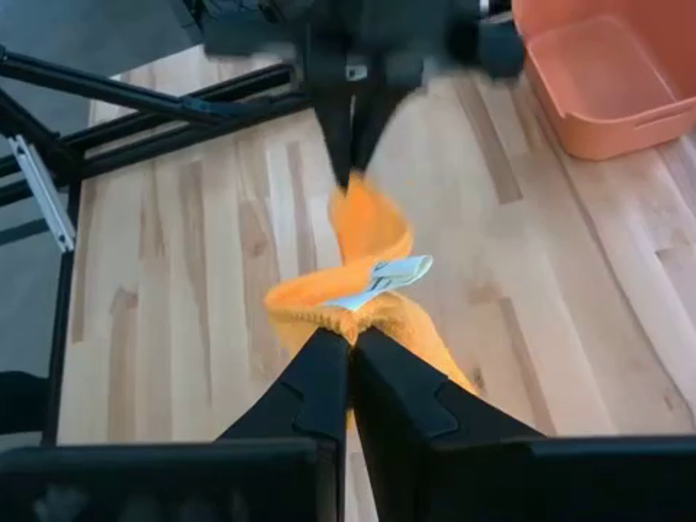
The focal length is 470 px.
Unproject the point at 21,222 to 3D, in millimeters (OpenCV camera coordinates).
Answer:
(-1194, -141, 1628)

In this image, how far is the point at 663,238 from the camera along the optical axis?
44.9 centimetres

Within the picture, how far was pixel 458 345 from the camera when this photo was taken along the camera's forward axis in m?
0.45

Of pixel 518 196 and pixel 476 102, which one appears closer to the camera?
pixel 518 196

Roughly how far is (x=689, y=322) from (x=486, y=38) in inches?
12.17

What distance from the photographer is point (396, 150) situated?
550mm

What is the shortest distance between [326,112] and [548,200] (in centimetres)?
29.5

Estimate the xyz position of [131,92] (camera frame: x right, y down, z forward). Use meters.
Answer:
(-0.253, -0.197, 0.530)

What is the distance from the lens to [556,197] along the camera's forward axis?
485 millimetres

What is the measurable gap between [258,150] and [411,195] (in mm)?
207

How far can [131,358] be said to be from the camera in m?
0.51

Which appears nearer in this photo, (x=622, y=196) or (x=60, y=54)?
(x=622, y=196)

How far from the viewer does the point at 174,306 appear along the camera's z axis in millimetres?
527

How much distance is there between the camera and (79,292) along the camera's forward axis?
0.56 metres

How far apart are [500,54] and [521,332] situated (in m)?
0.26

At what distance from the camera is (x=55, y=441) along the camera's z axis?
0.49 metres

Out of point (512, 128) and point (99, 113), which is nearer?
point (512, 128)

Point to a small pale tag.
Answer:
(390,273)
